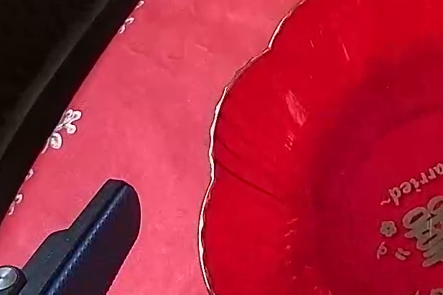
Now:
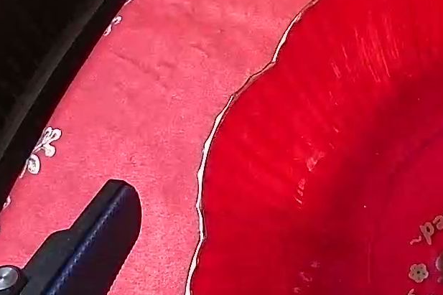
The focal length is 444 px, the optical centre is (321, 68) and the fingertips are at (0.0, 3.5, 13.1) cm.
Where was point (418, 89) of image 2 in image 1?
[387, 79]
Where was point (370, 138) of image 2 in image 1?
[346, 119]
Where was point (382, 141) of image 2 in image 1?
[356, 121]
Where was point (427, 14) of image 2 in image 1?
[395, 16]
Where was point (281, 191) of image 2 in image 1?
[272, 159]
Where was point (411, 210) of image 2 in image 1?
[381, 177]
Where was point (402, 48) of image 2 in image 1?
[373, 45]
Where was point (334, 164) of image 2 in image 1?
[315, 138]
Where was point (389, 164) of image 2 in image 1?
[363, 139]
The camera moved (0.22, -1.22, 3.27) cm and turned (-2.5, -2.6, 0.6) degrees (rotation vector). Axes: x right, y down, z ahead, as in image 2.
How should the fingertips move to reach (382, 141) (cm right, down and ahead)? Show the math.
Match in image 1: (356, 121)
Lens distortion: small
Corrected for the turn = (356, 121) rotated by (2.5, 2.6, -0.6) degrees = (377, 101)
Parallax in y = 101 − 141 = -40 px
Pixels from centre = 101 − 68 = 33 px
Depth = (focal length × move down − pixels from centre × move ahead) / parallax = (444 × (-1.22) − 33 × 3.27) / (-40) = (-541.68 − 107.91) / (-40) = -649.59 / (-40) = 16.2 cm
Right of the camera = (x − centre x) × depth / focal length = (382 − 321) × 16.2 / 444 = 2.2 cm
Down from the camera = (y − centre y) × depth / focal length = (141 − 68) × 16.2 / 444 = 2.7 cm
Offset = (right, down, depth) − fingertips = (2.2, 2.7, 16.2) − (0.0, 3.5, 13.1) = (2.2, -0.8, 3.1) cm
Between the fingers? no
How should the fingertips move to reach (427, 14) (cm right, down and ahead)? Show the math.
Match in image 1: (395, 16)
Lens distortion: small
Corrected for the turn = (395, 16) rotated by (2.5, 2.6, -0.6) degrees = (416, -5)
Parallax in y = -5 − 14 = -19 px
Pixels from centre = -5 − 68 = -73 px
Depth = (focal length × move down − pixels from centre × move ahead) / parallax = (444 × (-1.22) − (-73) × 3.27) / (-19) = (-541.68 − (-238.71)) / (-19) = -302.97 / (-19) = 15.9 cm
Right of the camera = (x − centre x) × depth / focal length = (427 − 321) × 15.9 / 444 = 3.8 cm
Down from the camera = (y − centre y) × depth / focal length = (14 − 68) × 15.9 / 444 = -1.9 cm
Offset = (right, down, depth) − fingertips = (3.8, -1.9, 15.9) − (0.0, 3.5, 13.1) = (3.8, -5.4, 2.8) cm
Between the fingers? no
